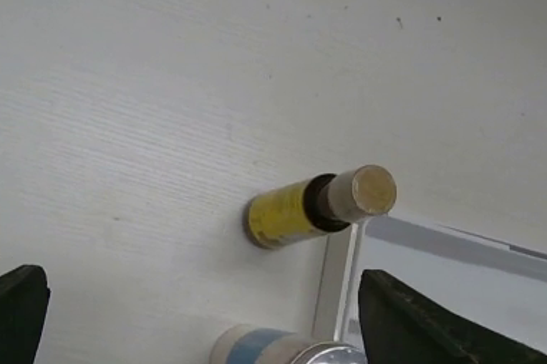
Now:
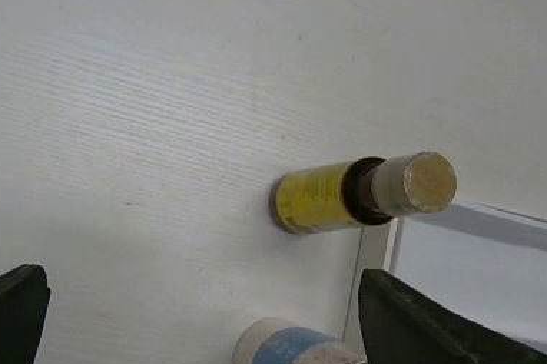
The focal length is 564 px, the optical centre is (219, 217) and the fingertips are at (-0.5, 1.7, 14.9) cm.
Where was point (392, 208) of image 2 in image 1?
[345, 214]
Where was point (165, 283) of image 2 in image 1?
[148, 291]
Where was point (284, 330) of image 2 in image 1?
[255, 331]
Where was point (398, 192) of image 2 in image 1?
[348, 198]
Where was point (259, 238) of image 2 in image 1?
[234, 252]
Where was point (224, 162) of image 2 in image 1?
[202, 184]
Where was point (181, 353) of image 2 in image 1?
[162, 355]
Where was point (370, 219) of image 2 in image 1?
[329, 228]
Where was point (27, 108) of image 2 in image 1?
[28, 132]
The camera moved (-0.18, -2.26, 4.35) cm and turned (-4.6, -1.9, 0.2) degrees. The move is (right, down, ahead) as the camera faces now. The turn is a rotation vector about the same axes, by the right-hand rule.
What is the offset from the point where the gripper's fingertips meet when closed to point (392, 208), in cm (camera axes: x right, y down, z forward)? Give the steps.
Same point in image 1: (345, 214)
Lens distortion: small
With the camera's turn undone = (345, 214) rotated by (4.6, 1.9, -0.2) degrees = (365, 168)
Shift in y = 168 - 208 = -40 px
Pixels from centre = 168 - 217 = -49 px
Depth = (focal length * move down - pixels from centre * move ahead) / shift = (564 * (-2.26) - (-49) * 4.35) / (-40) = (-1274.64 - (-213.15)) / (-40) = -1061.49 / (-40) = 26.5 cm
Right of the camera = (x - centre x) * depth / focal length = (392 - 219) * 26.5 / 564 = 8.1 cm
Down from the camera = (y - centre y) * depth / focal length = (208 - 217) * 26.5 / 564 = -0.4 cm
Offset = (right, down, depth) - fingertips = (8.1, -0.4, 26.5) - (-0.5, 1.7, 14.9) = (8.6, -2.1, 11.6) cm
Between the fingers? no
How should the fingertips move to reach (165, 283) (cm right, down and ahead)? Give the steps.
Same point in image 1: (148, 291)
Lens distortion: small
With the camera's turn undone = (148, 291) rotated by (4.6, 1.9, -0.2) degrees = (168, 245)
Shift in y = 245 - 283 = -38 px
Pixels from centre = 245 - 217 = 28 px
Depth = (focal length * move down - pixels from centre * move ahead) / shift = (564 * (-2.26) - 28 * 4.35) / (-38) = (-1274.64 - 121.8) / (-38) = -1396.44 / (-38) = 36.7 cm
Right of the camera = (x - centre x) * depth / focal length = (165 - 219) * 36.7 / 564 = -3.5 cm
Down from the camera = (y - centre y) * depth / focal length = (283 - 217) * 36.7 / 564 = 4.3 cm
Offset = (right, down, depth) - fingertips = (-3.5, 4.3, 36.7) - (-0.5, 1.7, 14.9) = (-3.0, 2.6, 21.8) cm
Between the fingers? no
